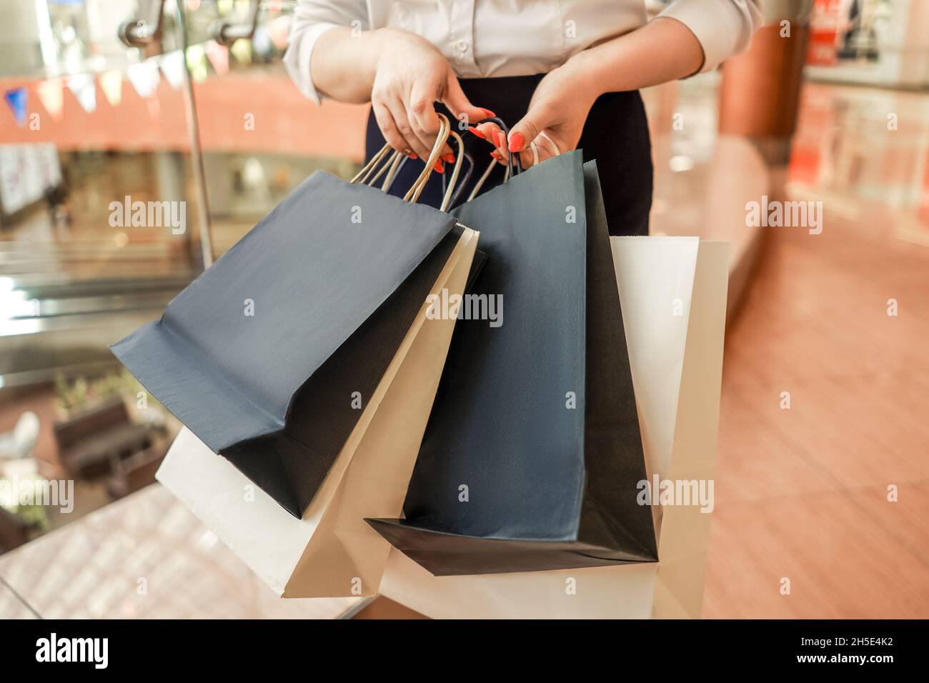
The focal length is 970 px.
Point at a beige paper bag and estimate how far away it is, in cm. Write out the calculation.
Location: (671, 451)
Opposite edges: (545, 616), (727, 246)
Apparent span = √((727 - 545)² + (616 - 246)²) = 412 px
True span ≈ 34.3 cm
Depth = focal length × true span / apparent span = 970 × 34.3 / 412 = 80.8 cm
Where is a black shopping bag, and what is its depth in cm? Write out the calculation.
Location: (532, 397)
Opposite edges: (514, 568), (562, 155)
Apparent span = √((562 - 514)² + (568 - 155)²) = 416 px
True span ≈ 33.2 cm
Depth = focal length × true span / apparent span = 970 × 33.2 / 416 = 77.4 cm
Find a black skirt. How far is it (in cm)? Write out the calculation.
Location: (597, 141)
Opposite edges: (368, 124), (649, 161)
Apparent span = √((649 - 368)² + (161 - 124)²) = 283 px
True span ≈ 31.3 cm
Depth = focal length × true span / apparent span = 970 × 31.3 / 283 = 107.3 cm
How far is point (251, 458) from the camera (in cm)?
78.8
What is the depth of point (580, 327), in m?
0.755
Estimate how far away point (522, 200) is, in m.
0.828
